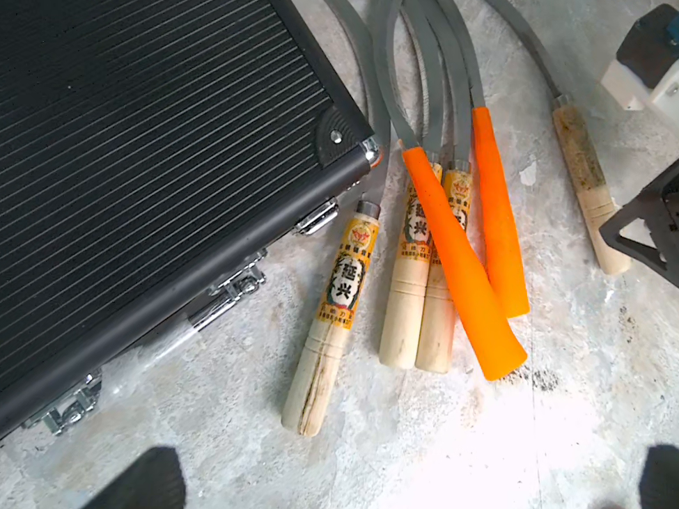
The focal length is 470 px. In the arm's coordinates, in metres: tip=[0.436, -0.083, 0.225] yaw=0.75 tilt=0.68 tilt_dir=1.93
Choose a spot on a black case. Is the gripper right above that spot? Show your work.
Black case: at (41, 131)
Where the gripper would land: (313, 335)
Offset right in the picture ~ -0.130 m
Offset up in the picture ~ 0.095 m
Picture right, in the arm's axes = (cos(yaw), sin(yaw)) = (cos(0.75), sin(0.75)) = (0.732, 0.682)
Picture up, in the arm's axes = (-sin(yaw), cos(yaw)) = (-0.682, 0.732)
Move = offset right * picture right + offset up * picture up = -0.130 * (0.732, 0.682) + 0.095 * (-0.682, 0.732) = (-0.160, -0.019) m
Target = tip + move = (0.436, -0.083) + (-0.160, -0.019) = (0.276, -0.102) m
Distance to move = sqrt((-0.160)**2 + (-0.019)**2) = 0.161 m
Lined up (within 0.02 m)? 0.161 >= 0.02, so no
